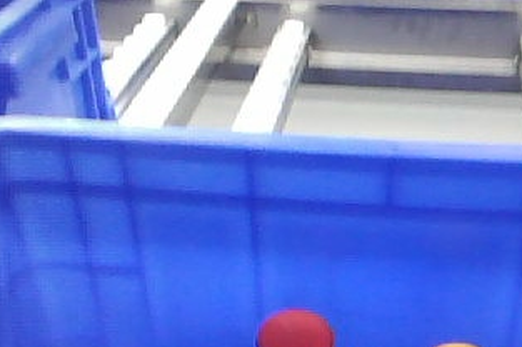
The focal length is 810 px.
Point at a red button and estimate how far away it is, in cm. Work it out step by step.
Position in the image: (296, 339)
Opposite edges: (257, 339), (334, 339)
Size in pixels = 334 - 257 = 77 px
Real size: about 3.8 cm
Distance from the camera = focal length * real size / size in pixels = 810 * 3.8 / 77 = 40.0 cm
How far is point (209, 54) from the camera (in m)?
0.92
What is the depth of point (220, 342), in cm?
46.2
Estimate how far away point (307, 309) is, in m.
0.44
